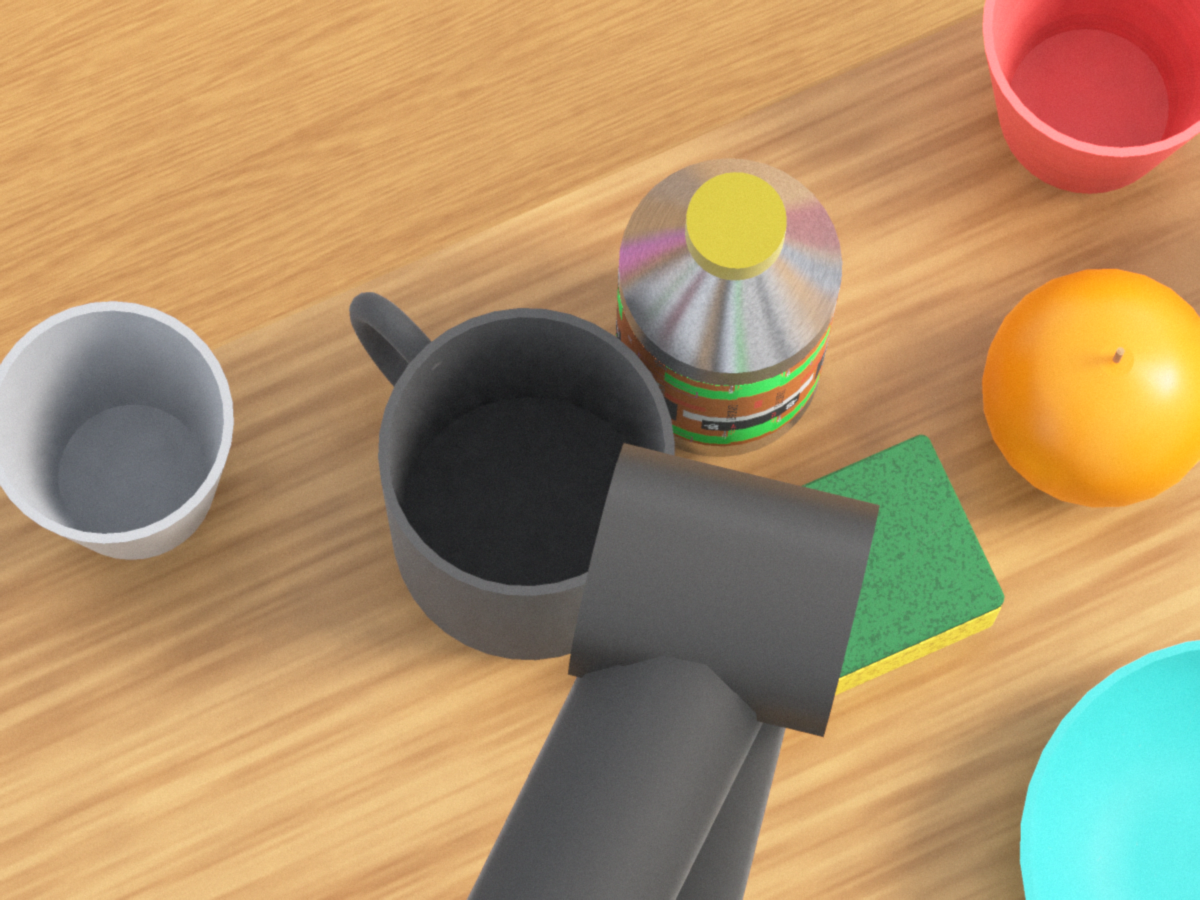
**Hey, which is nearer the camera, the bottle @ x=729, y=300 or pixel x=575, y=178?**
the bottle @ x=729, y=300

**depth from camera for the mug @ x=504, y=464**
1.40 m

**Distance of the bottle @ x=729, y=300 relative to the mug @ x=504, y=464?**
0.15 m

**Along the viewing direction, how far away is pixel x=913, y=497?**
1.36 m

